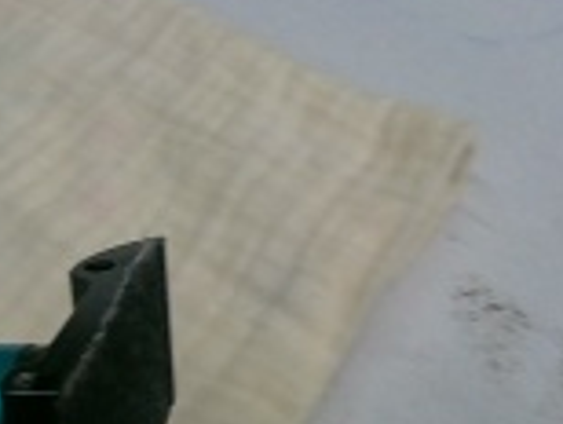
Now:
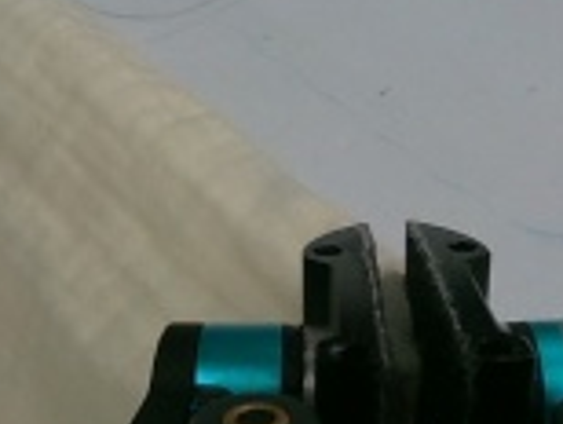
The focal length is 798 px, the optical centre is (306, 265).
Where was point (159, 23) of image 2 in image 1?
out of view
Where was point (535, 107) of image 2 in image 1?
out of view
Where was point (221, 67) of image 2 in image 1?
out of view
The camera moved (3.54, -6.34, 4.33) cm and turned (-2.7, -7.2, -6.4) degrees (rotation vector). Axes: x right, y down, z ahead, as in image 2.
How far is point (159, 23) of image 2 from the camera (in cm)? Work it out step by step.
Match in image 1: out of view, so can't triangulate
Depth ≈ 22.4 cm
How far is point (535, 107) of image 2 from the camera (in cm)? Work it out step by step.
Match in image 1: out of view, so can't triangulate
Depth ≈ 21.0 cm
